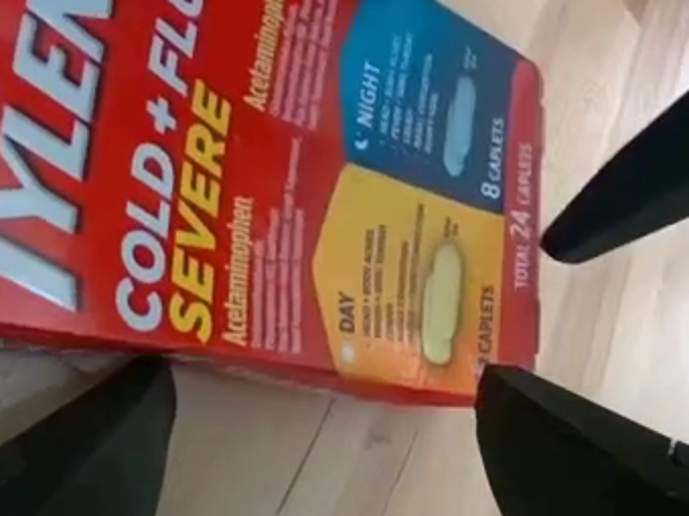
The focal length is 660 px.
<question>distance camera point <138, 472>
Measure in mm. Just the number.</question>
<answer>85</answer>
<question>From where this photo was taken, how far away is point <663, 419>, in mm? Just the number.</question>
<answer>240</answer>
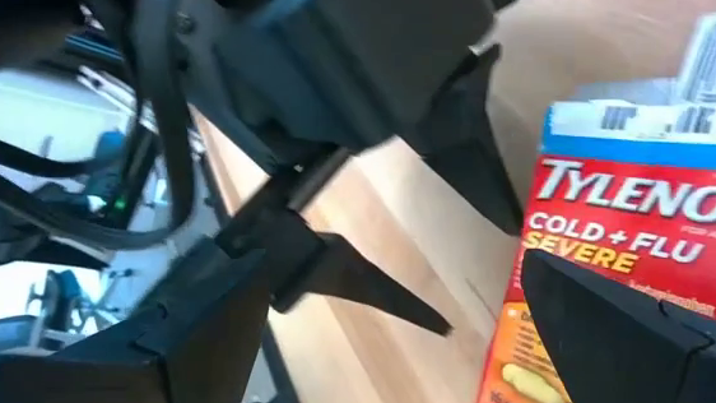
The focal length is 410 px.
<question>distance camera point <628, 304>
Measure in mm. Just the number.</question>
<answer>73</answer>
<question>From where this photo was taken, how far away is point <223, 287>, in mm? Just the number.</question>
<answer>82</answer>
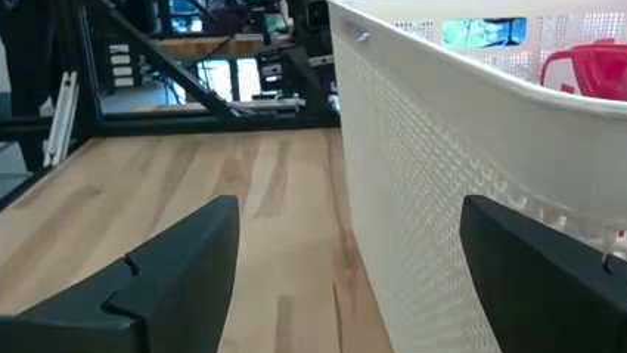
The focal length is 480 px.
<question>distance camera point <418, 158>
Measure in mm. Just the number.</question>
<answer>190</answer>
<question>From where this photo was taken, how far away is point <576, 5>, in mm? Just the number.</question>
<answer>423</answer>
